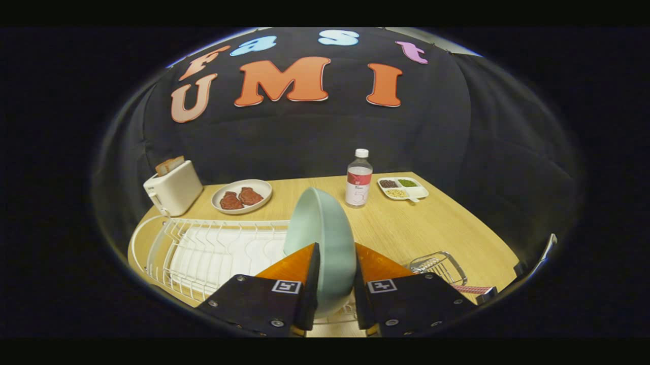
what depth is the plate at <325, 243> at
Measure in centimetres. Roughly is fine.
11 centimetres
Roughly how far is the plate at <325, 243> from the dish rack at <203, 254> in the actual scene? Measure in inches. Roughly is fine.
13 inches
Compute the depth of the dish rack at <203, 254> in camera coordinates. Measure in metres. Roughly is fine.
0.26 metres
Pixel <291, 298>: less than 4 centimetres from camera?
no
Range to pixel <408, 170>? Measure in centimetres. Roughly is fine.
72 centimetres
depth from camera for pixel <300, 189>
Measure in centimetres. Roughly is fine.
56 centimetres
